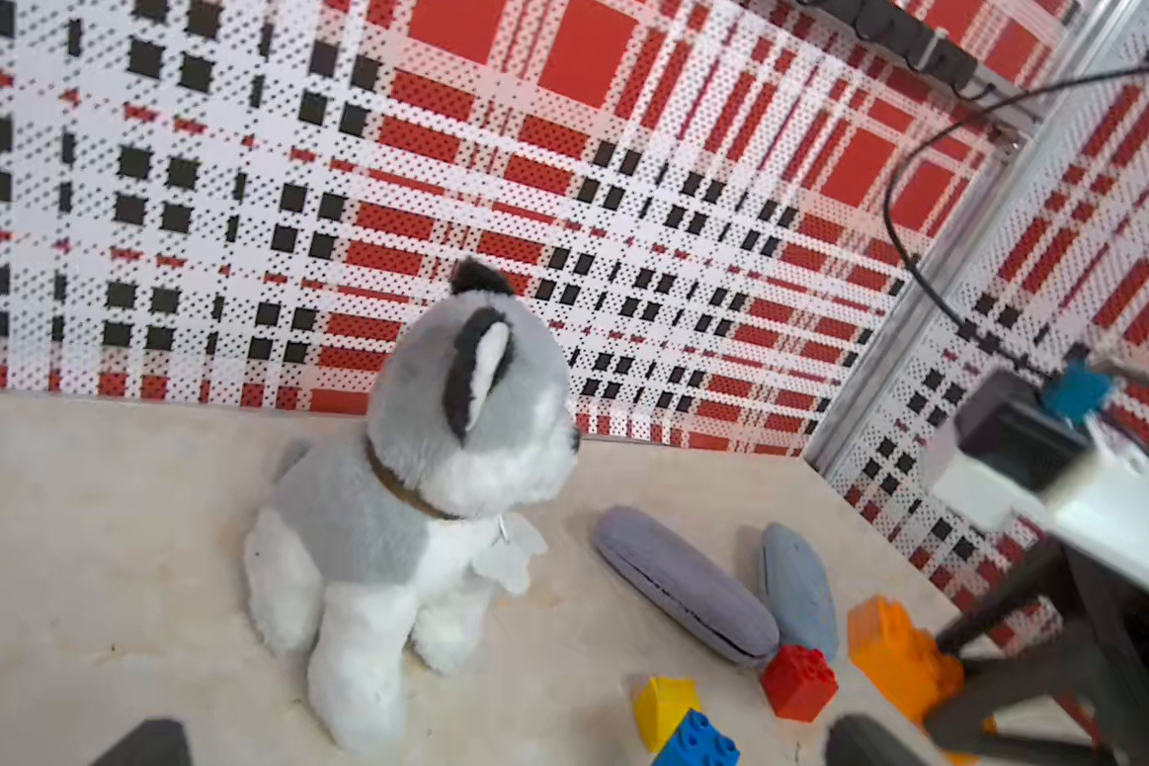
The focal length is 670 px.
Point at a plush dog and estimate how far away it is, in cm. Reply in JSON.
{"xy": [388, 540], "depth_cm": 34.4}
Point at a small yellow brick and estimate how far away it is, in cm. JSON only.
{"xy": [665, 700], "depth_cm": 42.8}
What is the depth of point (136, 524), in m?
0.425
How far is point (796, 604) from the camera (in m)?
0.554
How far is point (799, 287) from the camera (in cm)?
78.5
